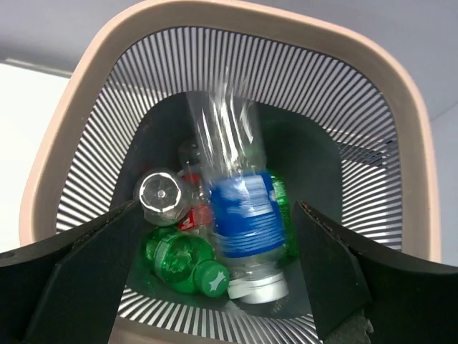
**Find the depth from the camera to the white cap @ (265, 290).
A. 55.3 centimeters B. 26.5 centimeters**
B. 26.5 centimeters

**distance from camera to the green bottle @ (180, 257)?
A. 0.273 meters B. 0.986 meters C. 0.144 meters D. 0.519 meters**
A. 0.273 meters

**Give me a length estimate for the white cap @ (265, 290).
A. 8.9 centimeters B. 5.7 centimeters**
B. 5.7 centimeters

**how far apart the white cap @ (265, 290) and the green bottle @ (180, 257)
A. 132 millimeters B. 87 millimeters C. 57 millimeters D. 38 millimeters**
B. 87 millimeters

